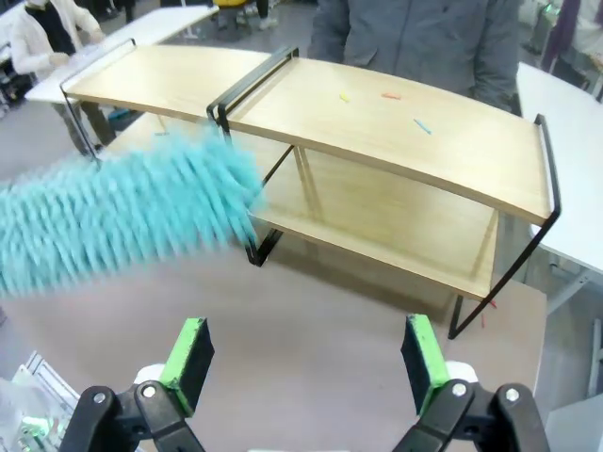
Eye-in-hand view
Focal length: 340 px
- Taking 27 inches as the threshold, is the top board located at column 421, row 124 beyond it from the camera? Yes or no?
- no
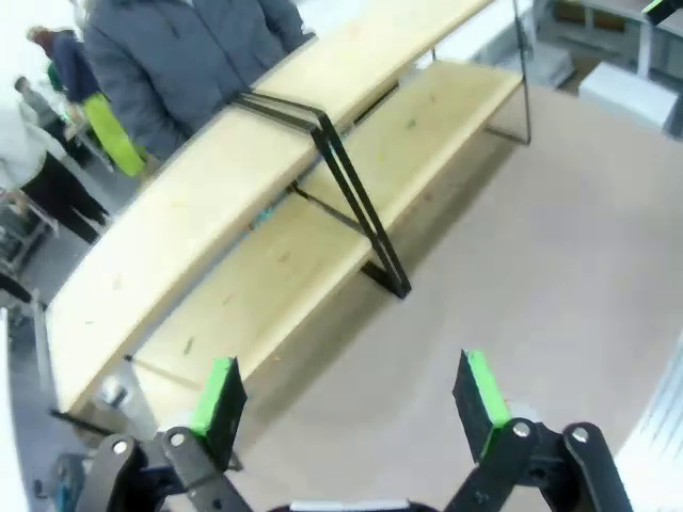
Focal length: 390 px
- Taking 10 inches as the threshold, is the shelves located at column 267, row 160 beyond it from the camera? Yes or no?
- yes
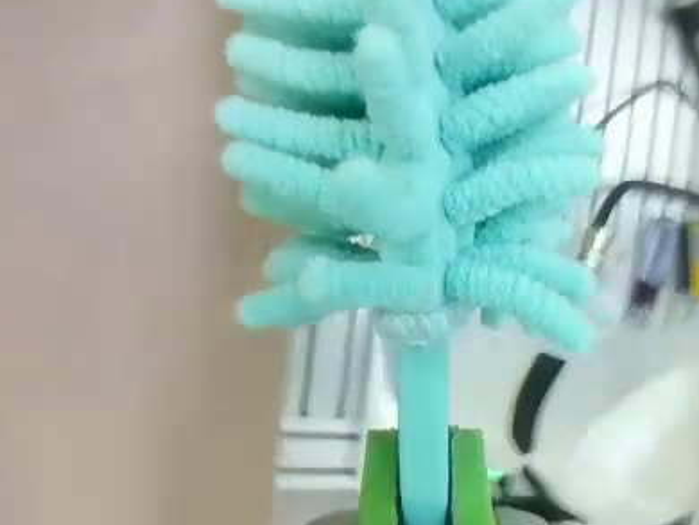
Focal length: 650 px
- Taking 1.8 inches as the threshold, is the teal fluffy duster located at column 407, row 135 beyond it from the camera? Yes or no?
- yes
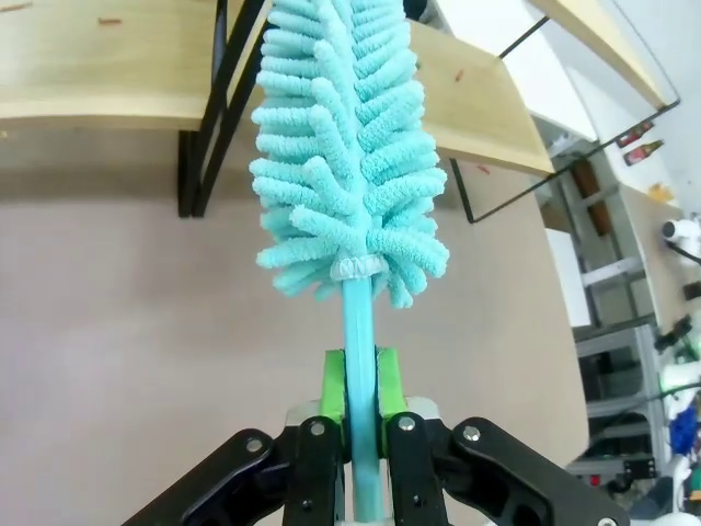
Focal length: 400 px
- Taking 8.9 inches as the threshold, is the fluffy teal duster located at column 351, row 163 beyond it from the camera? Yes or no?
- no
